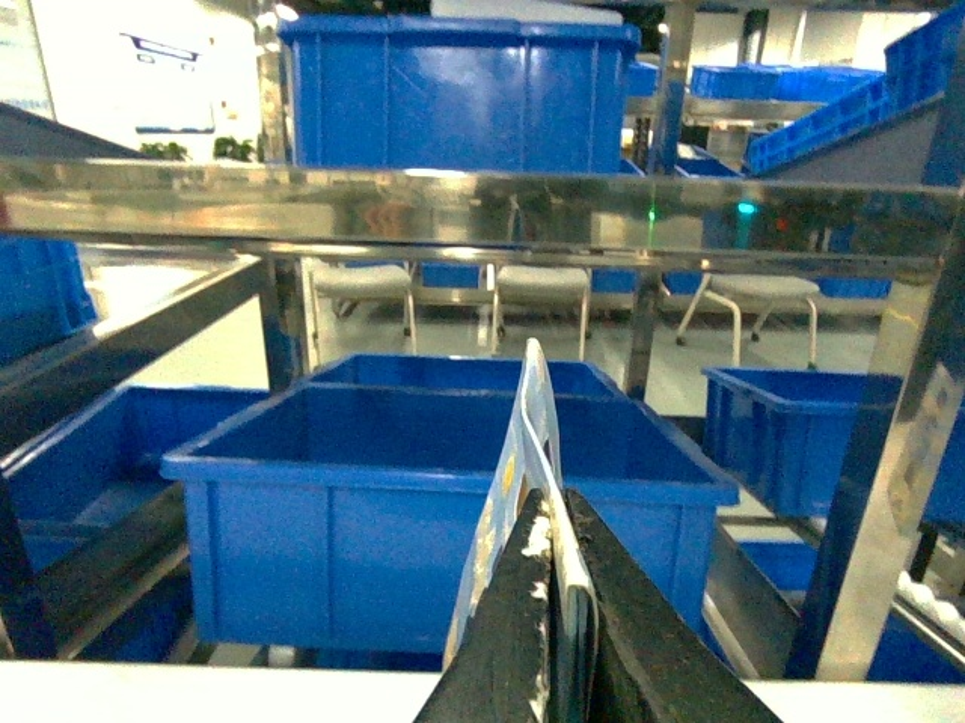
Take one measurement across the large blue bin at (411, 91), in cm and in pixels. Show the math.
True size: about 32.7 cm
Edges: (294, 89), (623, 97)
Size in the image = sqrt((623 - 294)^2 + (97 - 89)^2) = 329 px
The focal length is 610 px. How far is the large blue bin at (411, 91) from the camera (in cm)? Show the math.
Distance from the camera = focal length * true size / size in the image = 610 * 32.7 / 329 = 60.6 cm
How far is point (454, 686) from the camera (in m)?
0.061
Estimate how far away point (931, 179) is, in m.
0.344
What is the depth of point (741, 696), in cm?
6.0
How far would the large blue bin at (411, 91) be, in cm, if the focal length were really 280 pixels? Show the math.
Distance from the camera = focal length * true size / size in the image = 280 * 32.7 / 329 = 27.8 cm
